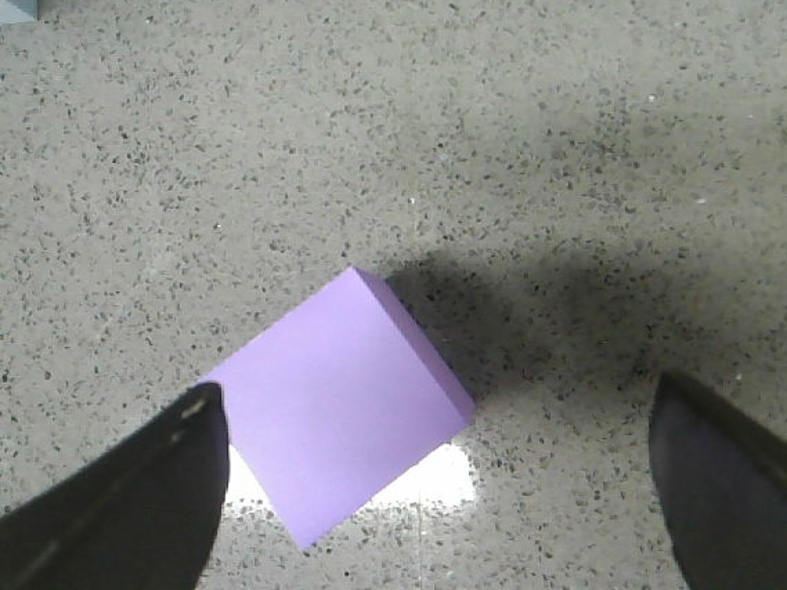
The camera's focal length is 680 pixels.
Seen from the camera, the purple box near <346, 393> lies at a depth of 20.0cm.
